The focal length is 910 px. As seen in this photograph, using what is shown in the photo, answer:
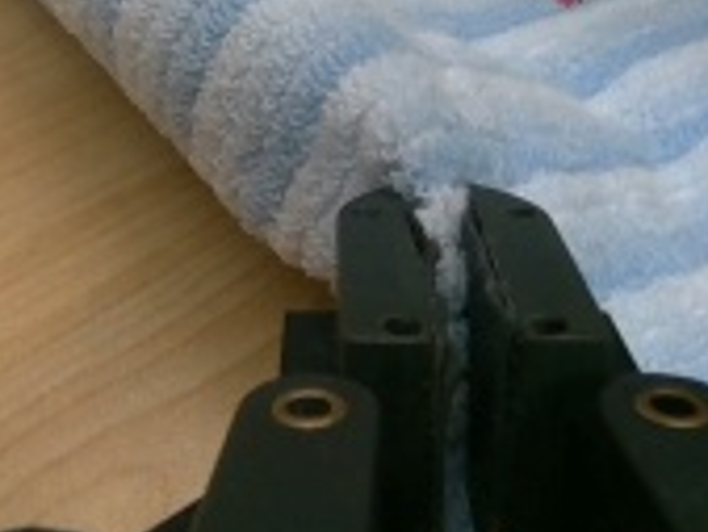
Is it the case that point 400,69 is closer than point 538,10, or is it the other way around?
point 400,69

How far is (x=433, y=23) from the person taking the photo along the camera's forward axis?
17.2 centimetres

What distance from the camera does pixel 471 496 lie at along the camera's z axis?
0.310 ft

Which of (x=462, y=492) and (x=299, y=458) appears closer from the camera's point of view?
(x=299, y=458)

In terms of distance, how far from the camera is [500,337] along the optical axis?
8.4cm

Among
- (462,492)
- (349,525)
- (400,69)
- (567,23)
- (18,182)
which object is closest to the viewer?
(349,525)

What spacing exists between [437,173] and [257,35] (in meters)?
0.031

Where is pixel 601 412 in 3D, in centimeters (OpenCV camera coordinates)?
(1.9, 1.1, 7.2)

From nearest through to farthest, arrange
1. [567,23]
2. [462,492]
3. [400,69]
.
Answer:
[462,492], [400,69], [567,23]

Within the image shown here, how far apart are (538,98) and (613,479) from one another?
10.6 cm

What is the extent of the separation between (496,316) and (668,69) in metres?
0.112

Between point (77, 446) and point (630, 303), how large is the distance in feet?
0.289

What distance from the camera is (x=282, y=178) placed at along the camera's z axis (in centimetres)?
12.8

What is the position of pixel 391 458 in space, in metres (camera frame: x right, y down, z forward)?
(0.003, 0.017, 0.082)

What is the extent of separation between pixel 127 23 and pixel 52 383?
55mm

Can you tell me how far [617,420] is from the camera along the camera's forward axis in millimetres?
70

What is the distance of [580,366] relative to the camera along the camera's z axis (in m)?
0.079

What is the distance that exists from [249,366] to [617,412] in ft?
0.264

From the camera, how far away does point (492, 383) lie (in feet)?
0.286

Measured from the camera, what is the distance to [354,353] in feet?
0.260

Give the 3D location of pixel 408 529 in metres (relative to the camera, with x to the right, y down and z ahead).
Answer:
(0.005, 0.024, 0.083)

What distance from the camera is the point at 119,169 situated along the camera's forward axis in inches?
6.24

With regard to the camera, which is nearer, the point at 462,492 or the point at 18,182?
the point at 462,492
